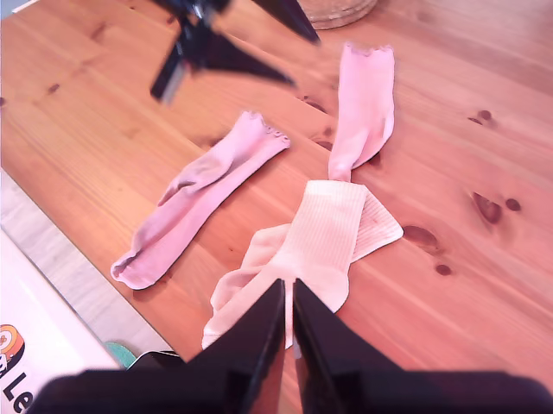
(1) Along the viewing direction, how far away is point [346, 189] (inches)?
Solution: Around 15.7 in.
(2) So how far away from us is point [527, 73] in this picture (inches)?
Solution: Its depth is about 19.9 in.
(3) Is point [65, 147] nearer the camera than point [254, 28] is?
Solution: Yep
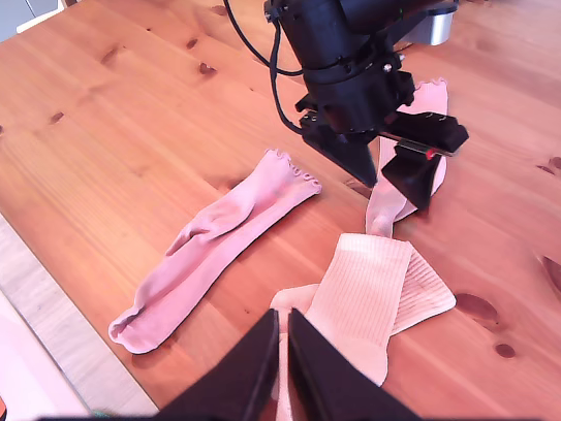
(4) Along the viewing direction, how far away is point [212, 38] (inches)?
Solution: Around 27.2 in.
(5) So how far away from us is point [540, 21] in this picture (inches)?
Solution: Its depth is about 24.9 in.
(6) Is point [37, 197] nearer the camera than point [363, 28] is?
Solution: Nope
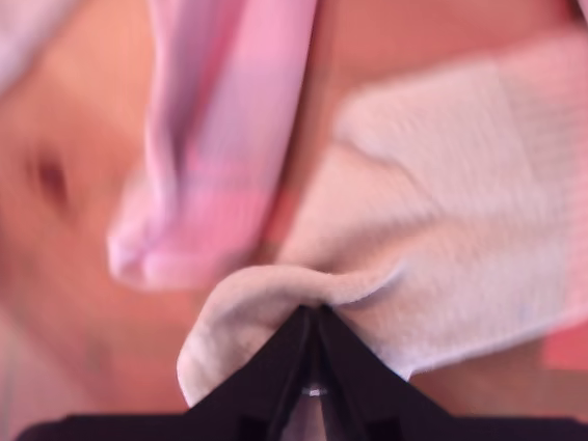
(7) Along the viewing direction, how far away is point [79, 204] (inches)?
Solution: Around 6.5 in.
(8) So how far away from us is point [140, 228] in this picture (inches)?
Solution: Its depth is about 5.6 in.
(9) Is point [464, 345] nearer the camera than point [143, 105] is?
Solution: Yep
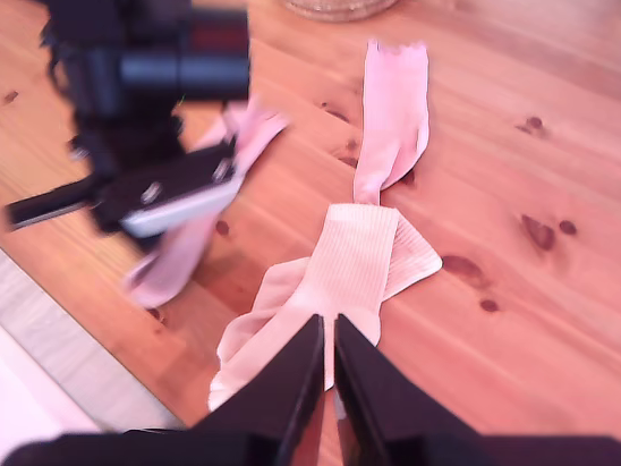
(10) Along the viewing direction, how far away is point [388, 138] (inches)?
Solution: Around 20.2 in.
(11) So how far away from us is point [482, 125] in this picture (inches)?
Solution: Its depth is about 20.8 in.
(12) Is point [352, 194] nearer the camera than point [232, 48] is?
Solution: Nope
